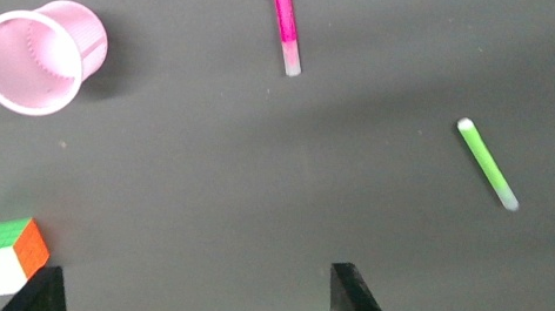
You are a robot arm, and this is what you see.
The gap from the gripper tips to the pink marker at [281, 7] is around 34 centimetres.
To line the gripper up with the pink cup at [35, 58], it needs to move 19 centimetres left.
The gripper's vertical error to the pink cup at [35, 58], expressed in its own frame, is 10 centimetres up.
